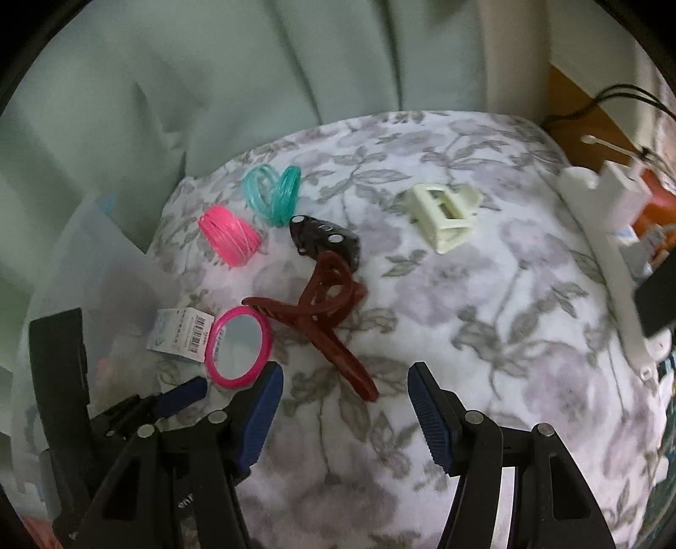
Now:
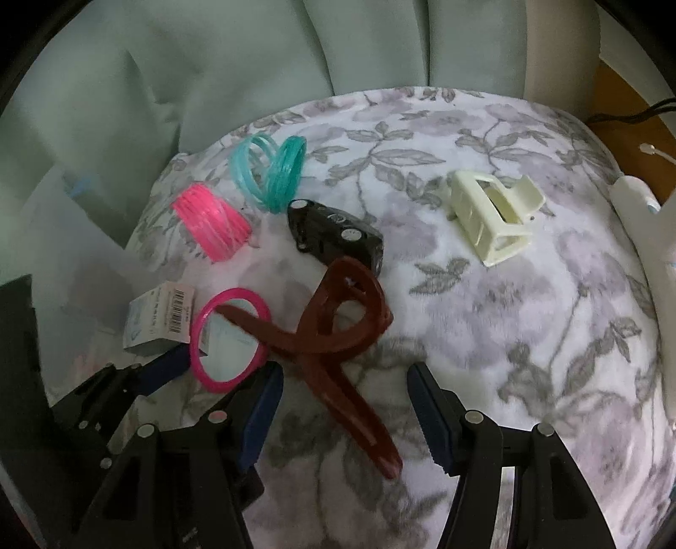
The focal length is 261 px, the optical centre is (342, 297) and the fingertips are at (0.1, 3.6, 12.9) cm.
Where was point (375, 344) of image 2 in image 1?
[357, 312]
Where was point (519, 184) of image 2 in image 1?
[463, 189]
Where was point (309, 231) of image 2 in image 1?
[306, 239]
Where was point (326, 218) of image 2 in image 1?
[318, 228]
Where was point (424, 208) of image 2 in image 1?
[392, 215]
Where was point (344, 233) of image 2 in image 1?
[330, 238]
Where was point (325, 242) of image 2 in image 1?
[318, 245]
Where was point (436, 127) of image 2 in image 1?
[405, 148]
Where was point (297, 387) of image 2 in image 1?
[301, 351]
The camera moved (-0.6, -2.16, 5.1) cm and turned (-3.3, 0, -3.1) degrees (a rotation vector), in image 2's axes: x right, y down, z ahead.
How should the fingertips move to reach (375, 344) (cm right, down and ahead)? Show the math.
Match in image 1: (357, 312)
Lens distortion: small
With the camera's turn undone = (357, 312) rotated by (3.3, 0, 3.1) degrees = (357, 298)
Shift in y = 298 - 344 = -46 px
Pixels from centre = 298 - 297 = 1 px
Depth = (focal length × move down - pixels from centre × move ahead) / shift = (261 × (-2.16) - 1 × 5.1) / (-46) = (-563.76 - 5.1) / (-46) = -568.86 / (-46) = 12.4 cm
Right of the camera = (x - centre x) × depth / focal length = (375 - 342) × 12.4 / 261 = 1.6 cm
Down from the camera = (y - centre y) × depth / focal length = (344 - 297) × 12.4 / 261 = 2.2 cm
From the fingertips = (right, down, depth) - fingertips = (1.6, 2.2, 12.4) - (0.1, 3.6, 12.9) = (1.5, -1.4, -0.5) cm
Between the fingers? maybe
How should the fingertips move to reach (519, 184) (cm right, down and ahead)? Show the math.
Match in image 1: (463, 189)
Lens distortion: too large to triangulate
Estimated depth ≈ 11.5 cm
Right of the camera ≈ 10.3 cm
Down from the camera ≈ -6.6 cm
From the fingertips = (right, down, depth) - fingertips = (10.3, -6.6, 11.5) - (0.1, 3.6, 12.9) = (10.2, -10.2, -1.4) cm
Between the fingers? no
